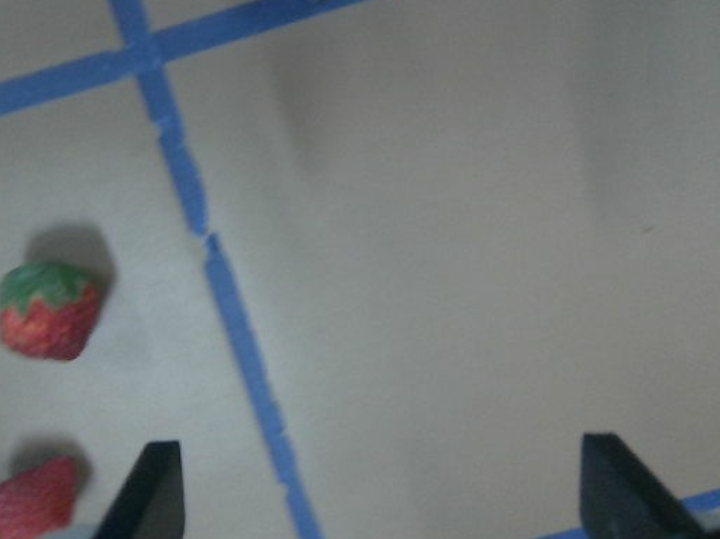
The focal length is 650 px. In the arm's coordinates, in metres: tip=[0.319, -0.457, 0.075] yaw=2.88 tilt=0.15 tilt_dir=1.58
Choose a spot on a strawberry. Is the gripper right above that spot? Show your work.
Strawberry: pixel (48, 299)
Going straight down, the gripper lands at: (353, 321)
Error right in the image: about -0.097 m
Error up in the image: about 0.023 m
Image right, in the arm's axes = (cos(yaw), sin(yaw)) = (cos(2.88), sin(2.88)) = (-0.966, 0.259)
Image up, in the arm's axes = (-sin(yaw), cos(yaw)) = (-0.259, -0.966)
Move = error right * image right + error up * image up = -0.097 * (-0.966, 0.259) + 0.023 * (-0.259, -0.966) = (0.088, -0.047) m
New position = tip + move = (0.319, -0.457) + (0.088, -0.047) = (0.407, -0.504) m
Distance to move = sqrt(0.088^2 + (-0.047)^2) = 0.100 m
Lined up (within 0.02 m)? 0.100 >= 0.02, so no
